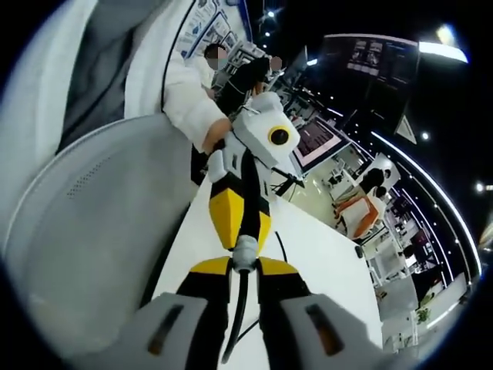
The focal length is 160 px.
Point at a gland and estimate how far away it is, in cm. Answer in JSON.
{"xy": [245, 248], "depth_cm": 12.0}
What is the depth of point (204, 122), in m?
0.225
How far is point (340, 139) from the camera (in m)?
0.524
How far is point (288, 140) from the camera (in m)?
0.194
